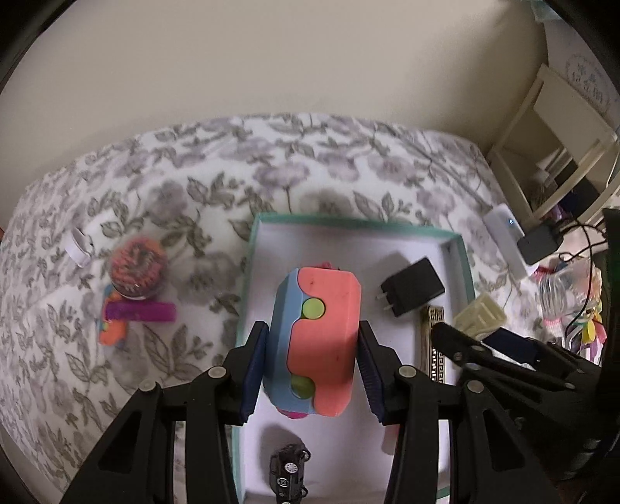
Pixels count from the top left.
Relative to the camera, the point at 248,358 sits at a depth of 8.7 cm.
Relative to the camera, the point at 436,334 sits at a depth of 13.6 cm.
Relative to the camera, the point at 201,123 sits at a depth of 32.8 cm.
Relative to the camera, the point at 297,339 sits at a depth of 10.2 cm.
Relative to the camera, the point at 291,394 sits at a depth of 9.5 cm.
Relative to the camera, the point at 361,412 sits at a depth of 18.3 cm.
